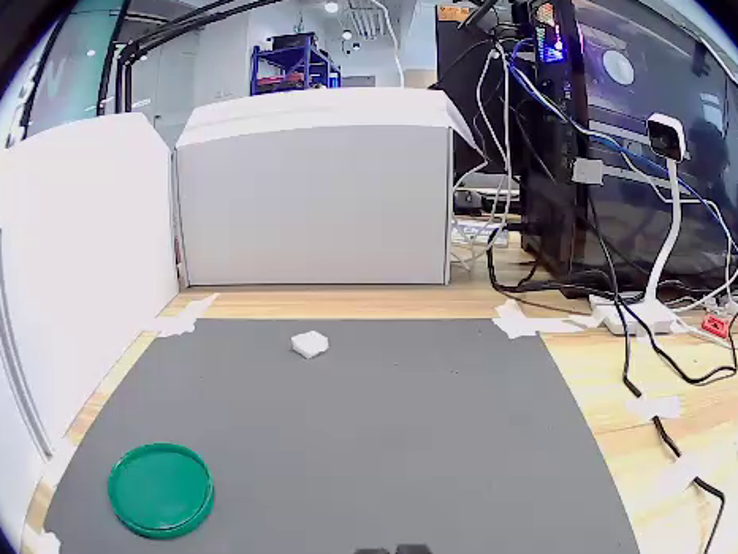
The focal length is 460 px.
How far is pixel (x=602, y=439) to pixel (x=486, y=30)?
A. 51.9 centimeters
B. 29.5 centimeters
A. 51.9 centimeters
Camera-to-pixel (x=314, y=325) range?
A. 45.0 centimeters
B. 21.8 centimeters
A. 45.0 centimeters
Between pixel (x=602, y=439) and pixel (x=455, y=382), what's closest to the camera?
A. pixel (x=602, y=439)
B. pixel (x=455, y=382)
A. pixel (x=602, y=439)
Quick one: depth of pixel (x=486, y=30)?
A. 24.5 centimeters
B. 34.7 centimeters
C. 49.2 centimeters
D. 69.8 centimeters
C. 49.2 centimeters
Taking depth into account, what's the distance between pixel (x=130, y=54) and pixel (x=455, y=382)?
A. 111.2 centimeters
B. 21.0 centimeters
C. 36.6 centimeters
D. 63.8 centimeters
D. 63.8 centimeters
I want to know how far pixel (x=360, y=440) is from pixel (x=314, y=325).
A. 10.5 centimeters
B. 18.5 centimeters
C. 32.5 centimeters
B. 18.5 centimeters
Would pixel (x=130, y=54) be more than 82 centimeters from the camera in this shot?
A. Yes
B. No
B. No
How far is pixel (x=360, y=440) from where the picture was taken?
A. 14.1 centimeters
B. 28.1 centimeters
B. 28.1 centimeters
